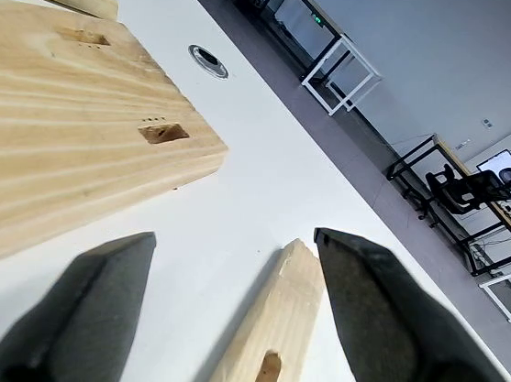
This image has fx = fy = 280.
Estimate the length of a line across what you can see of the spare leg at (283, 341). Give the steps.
Real span: about 4.0 cm
Edge pixels: (243, 319), (306, 354)
Apparent span = sqrt((306 - 243)^2 + (354 - 319)^2) = 72 px
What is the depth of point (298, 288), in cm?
18.2
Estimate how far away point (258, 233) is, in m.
0.23
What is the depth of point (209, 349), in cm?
14.4
